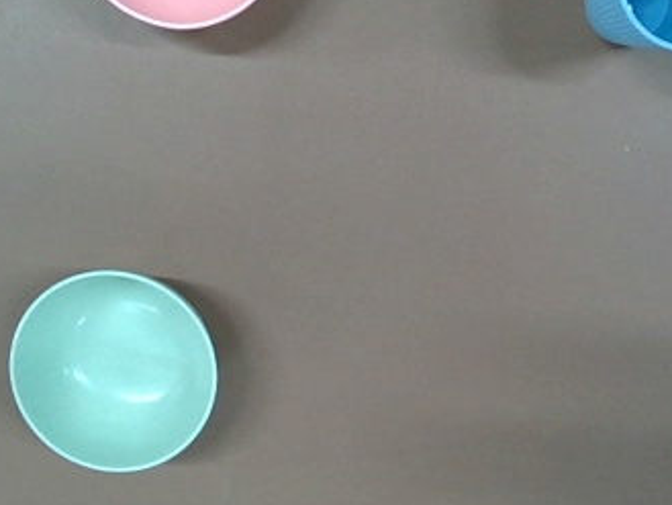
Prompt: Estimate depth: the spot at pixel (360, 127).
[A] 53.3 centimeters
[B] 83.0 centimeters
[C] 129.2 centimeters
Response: [A]

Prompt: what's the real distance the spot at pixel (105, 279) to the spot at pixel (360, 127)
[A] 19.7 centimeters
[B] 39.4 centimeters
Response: [A]

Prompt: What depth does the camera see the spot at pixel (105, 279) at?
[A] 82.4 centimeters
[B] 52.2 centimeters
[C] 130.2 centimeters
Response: [B]

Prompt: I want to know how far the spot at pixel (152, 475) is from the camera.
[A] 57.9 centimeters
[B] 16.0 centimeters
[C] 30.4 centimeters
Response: [A]

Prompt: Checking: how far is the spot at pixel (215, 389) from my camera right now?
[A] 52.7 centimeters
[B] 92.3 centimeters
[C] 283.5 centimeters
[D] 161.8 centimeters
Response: [A]

